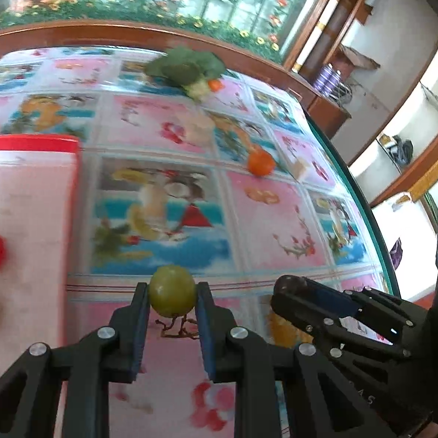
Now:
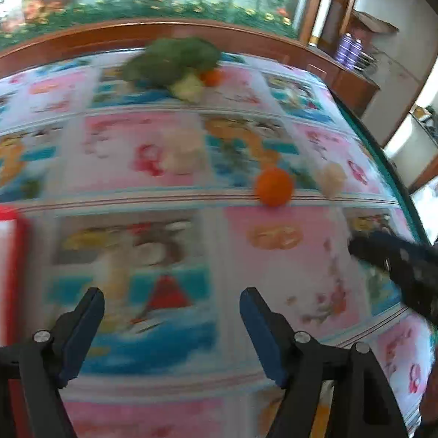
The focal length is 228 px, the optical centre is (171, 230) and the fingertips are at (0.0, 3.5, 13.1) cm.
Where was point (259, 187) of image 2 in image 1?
[249, 164]
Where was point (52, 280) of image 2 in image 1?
[100, 200]
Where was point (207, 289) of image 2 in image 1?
[221, 218]
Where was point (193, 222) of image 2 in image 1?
[207, 176]
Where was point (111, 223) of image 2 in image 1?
[147, 166]
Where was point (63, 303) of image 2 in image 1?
[112, 217]
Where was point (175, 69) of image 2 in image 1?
[192, 73]
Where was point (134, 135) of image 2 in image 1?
[158, 115]
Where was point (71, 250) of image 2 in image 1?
[115, 180]
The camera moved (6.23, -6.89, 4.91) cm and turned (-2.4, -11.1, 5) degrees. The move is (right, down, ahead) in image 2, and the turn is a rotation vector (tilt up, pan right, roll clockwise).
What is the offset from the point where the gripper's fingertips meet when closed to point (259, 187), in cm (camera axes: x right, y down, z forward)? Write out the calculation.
Match in image 1: (249, 164)
Lens distortion: too large to triangulate
Depth by eye ≈ 18.2 cm
Right of the camera ≈ 7.5 cm
Down from the camera ≈ -3.6 cm
Offset = (right, down, depth) − fingertips = (7.5, -3.6, 18.2) − (0.0, 3.5, 13.1) = (7.5, -7.1, 5.1) cm
Between the fingers? no
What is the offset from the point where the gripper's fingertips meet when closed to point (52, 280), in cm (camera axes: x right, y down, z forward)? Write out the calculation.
Match in image 1: (100, 200)
Lens distortion: too large to triangulate
Depth by eye ≈ 15.4 cm
Right of the camera ≈ -9.1 cm
Down from the camera ≈ 3.8 cm
Offset = (right, down, depth) − fingertips = (-9.1, 3.8, 15.4) − (0.0, 3.5, 13.1) = (-9.1, 0.3, 2.3) cm
Between the fingers? no
